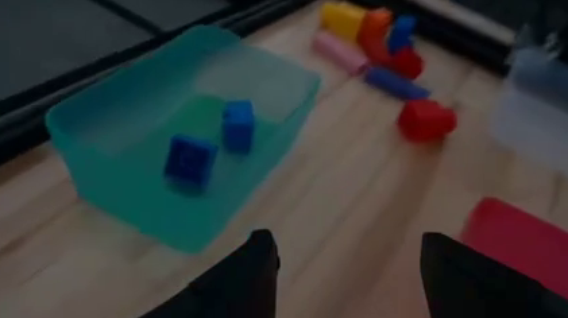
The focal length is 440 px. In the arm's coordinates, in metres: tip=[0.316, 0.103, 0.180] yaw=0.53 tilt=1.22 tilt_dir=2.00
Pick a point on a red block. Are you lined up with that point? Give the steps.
Red block: pixel (427, 120)
Going straight down, the gripper lands: below the picture
Offset right in the picture ≈ 0.141 m
Offset up in the picture ≈ 0.303 m
Picture right, in the arm's axes = (cos(yaw), sin(yaw)) = (cos(0.53), sin(0.53)) = (0.863, 0.506)
Picture up, in the arm's axes = (-sin(yaw), cos(yaw)) = (-0.506, 0.863)
Move = offset right * picture right + offset up * picture up = 0.141 * (0.863, 0.506) + 0.303 * (-0.506, 0.863) = (-0.032, 0.333) m
New position = tip + move = (0.316, 0.103) + (-0.032, 0.333) = (0.284, 0.436) m
Length of the move = sqrt((-0.032)^2 + 0.333^2) = 0.335 m
Lined up (within 0.02 m)? 0.335 >= 0.02, so no
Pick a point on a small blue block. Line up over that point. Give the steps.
Small blue block: pixel (238, 115)
Going straight down, the gripper lands: below the picture
Offset right in the picture ≈ -0.043 m
Offset up in the picture ≈ 0.243 m
Picture right, in the arm's axes = (cos(yaw), sin(yaw)) = (cos(0.53), sin(0.53)) = (0.863, 0.506)
Picture up, in the arm's axes = (-sin(yaw), cos(yaw)) = (-0.506, 0.863)
Move = offset right * picture right + offset up * picture up = -0.043 * (0.863, 0.506) + 0.243 * (-0.506, 0.863) = (-0.160, 0.188) m
New position = tip + move = (0.316, 0.103) + (-0.160, 0.188) = (0.156, 0.291) m
Length of the move = sqrt((-0.160)^2 + 0.188^2) = 0.247 m
Lined up to begin with (within 0.02 m)? 0.247 >= 0.02, so no
